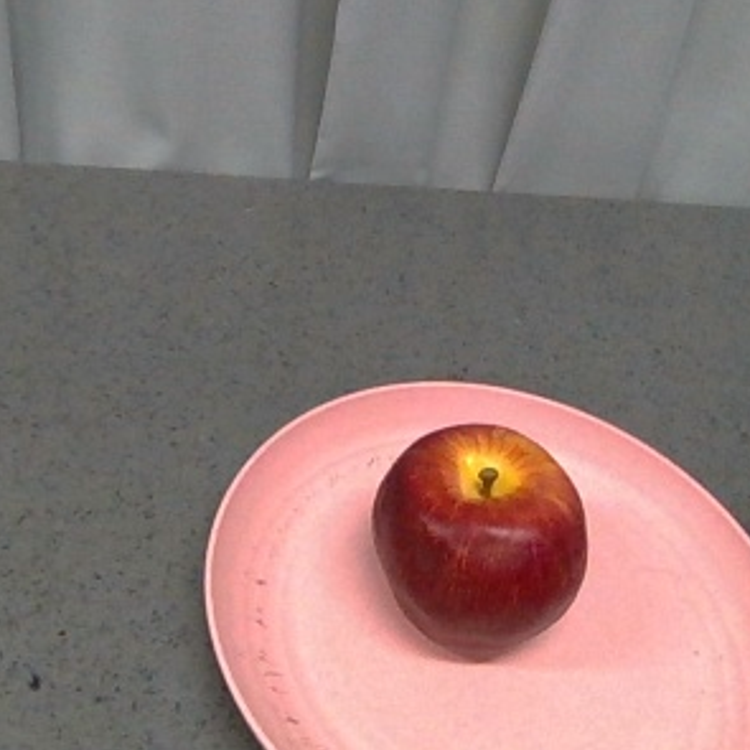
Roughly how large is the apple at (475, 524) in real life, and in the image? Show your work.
Actual span ≈ 7.9 cm
Endpoints: (429, 432), (531, 635)
Span in the image = √((531 - 429)² + (635 - 432)²) = 227 px
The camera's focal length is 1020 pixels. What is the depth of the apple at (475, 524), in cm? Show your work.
Distance = focal length × actual span / span in the image = 1020 × 7.9 / 227 = 35.5 cm
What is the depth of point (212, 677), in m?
0.382
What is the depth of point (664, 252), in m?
0.653
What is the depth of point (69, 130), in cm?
69.6
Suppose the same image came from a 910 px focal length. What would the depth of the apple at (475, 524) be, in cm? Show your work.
Distance = focal length × actual span / span in the image = 910 × 7.9 / 227 = 31.7 cm
